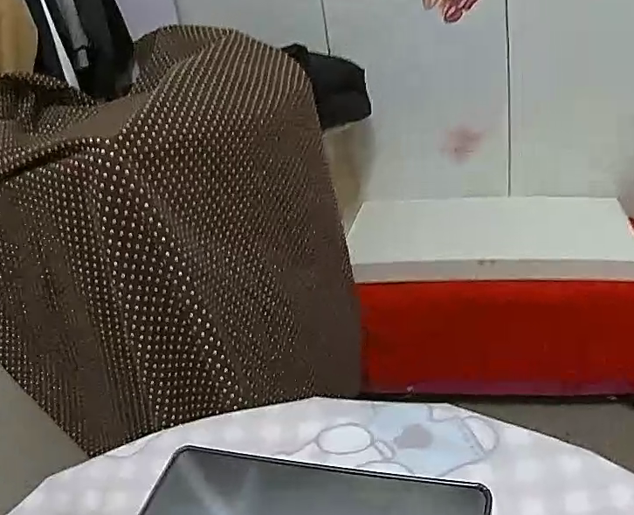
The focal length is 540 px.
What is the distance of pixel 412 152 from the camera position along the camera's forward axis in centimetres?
125.4

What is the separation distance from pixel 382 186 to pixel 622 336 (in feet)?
2.17

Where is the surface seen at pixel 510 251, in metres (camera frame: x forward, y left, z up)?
(1.015, -0.375, 0.020)

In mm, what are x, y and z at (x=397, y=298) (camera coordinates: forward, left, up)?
(1046, -157, -80)

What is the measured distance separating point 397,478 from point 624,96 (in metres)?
1.16

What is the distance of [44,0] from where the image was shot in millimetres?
923

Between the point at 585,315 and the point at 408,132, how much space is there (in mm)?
576

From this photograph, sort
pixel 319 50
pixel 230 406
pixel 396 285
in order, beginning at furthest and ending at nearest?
pixel 319 50 > pixel 396 285 > pixel 230 406

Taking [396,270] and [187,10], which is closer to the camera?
[396,270]

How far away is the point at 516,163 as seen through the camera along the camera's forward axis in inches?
47.10

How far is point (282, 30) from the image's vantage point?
46.26 inches

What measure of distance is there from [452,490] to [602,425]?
3.464 feet

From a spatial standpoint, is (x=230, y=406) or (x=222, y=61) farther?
(x=222, y=61)

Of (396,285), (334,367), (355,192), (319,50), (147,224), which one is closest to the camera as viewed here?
(147,224)

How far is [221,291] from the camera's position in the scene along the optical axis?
0.65 metres

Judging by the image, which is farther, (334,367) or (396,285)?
(396,285)

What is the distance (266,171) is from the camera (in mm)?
785

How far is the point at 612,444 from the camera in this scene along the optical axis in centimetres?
97.8

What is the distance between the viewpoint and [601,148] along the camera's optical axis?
3.653 ft

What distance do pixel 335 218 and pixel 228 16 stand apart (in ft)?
1.95

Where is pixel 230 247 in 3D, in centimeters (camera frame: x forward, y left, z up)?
(70.2, 11.3, 1.5)

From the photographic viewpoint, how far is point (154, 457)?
0.32 m

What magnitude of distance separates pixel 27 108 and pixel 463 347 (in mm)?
985
